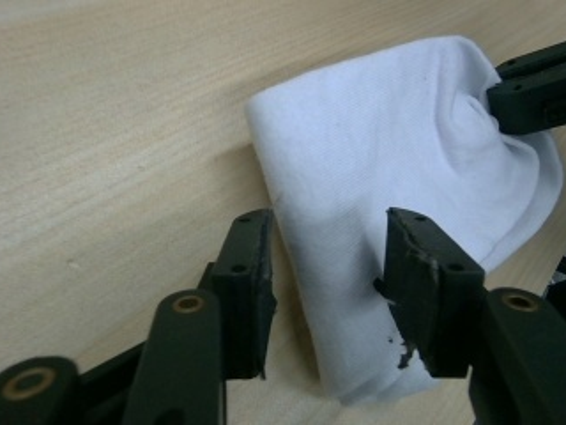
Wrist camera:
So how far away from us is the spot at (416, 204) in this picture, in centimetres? 12.3 cm
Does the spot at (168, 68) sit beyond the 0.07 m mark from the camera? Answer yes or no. Yes
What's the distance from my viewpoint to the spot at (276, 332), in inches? 4.5 in
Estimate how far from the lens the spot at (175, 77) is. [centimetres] 11.9 cm
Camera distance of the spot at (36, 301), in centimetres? 8.8 cm
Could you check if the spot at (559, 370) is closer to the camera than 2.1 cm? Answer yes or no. No
